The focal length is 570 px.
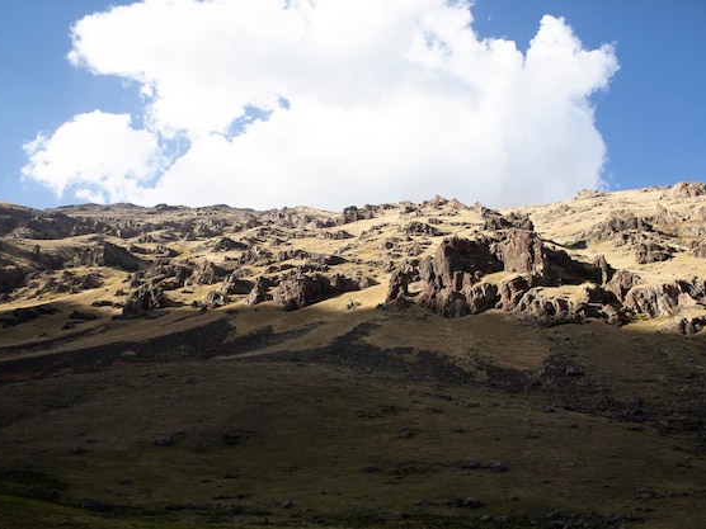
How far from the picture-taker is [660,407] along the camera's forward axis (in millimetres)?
67521

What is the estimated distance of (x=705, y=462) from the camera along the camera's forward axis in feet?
165

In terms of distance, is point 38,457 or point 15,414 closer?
point 38,457

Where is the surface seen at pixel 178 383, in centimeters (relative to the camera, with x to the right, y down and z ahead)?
(-2454, 1680, 7990)

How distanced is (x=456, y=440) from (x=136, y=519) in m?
32.9

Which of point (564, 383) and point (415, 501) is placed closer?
point (415, 501)

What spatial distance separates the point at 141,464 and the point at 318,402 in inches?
957

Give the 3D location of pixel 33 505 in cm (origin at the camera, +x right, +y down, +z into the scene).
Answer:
(-2037, 1540, 3635)

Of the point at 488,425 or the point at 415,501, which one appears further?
the point at 488,425

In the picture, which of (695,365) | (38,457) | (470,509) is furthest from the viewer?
(695,365)

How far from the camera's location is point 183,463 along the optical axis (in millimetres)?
54149

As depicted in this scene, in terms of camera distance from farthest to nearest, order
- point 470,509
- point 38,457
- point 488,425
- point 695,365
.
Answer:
point 695,365
point 488,425
point 38,457
point 470,509

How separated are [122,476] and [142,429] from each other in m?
13.4

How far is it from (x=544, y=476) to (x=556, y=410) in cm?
2239

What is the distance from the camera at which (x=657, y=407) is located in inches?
2666

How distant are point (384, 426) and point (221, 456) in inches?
721

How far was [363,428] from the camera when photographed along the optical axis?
64.2m

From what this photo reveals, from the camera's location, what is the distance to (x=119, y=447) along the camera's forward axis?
57702 millimetres

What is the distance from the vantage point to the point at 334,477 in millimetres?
50142

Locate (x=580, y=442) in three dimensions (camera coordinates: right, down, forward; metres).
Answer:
(22.87, 17.85, 56.55)

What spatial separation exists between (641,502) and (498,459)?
13.9m

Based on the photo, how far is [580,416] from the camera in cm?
6545

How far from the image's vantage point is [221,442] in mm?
60406
